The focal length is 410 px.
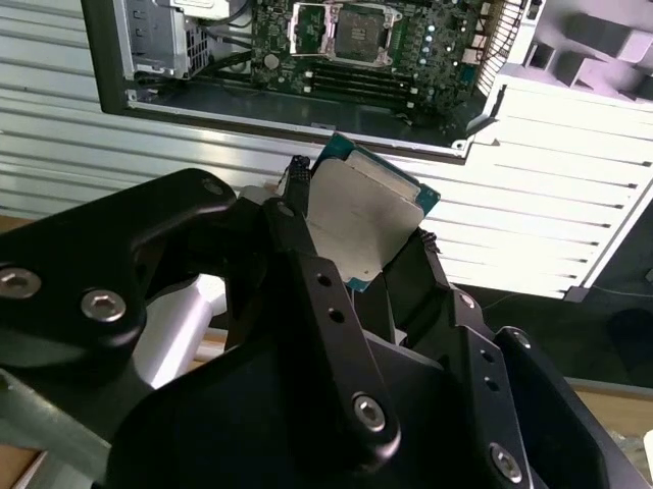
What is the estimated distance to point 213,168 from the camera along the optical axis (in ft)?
2.269

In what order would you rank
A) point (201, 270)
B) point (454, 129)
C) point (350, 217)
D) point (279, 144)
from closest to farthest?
point (201, 270) < point (350, 217) < point (454, 129) < point (279, 144)

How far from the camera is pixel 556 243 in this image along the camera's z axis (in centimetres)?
73.7

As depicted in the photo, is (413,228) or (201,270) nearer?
(201,270)

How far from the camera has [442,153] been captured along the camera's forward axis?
0.469 metres

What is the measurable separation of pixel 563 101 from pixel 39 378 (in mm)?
698

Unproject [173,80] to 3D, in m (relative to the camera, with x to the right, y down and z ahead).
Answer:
(-0.192, -0.206, 0.512)

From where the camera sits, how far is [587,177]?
656 millimetres

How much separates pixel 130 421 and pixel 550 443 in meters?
0.086

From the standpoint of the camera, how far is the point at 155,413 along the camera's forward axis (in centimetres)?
5.6

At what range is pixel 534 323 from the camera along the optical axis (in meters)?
2.029

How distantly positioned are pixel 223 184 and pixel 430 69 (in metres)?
0.529

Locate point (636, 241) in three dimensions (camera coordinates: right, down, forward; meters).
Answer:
(1.336, -0.002, 1.716)

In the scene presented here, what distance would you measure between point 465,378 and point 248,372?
45 millimetres

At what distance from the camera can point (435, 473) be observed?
0.066m

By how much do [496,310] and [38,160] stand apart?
1931 millimetres

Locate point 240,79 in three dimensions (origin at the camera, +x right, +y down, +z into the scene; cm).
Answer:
(-12.5, -24.0, 59.5)

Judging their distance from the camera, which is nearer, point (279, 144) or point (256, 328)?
point (256, 328)

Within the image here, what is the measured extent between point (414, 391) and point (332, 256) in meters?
0.078

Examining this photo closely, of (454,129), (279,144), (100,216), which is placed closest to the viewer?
(100,216)

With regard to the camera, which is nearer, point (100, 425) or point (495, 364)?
point (100, 425)

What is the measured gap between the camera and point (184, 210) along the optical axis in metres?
0.091

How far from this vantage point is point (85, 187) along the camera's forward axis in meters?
0.729
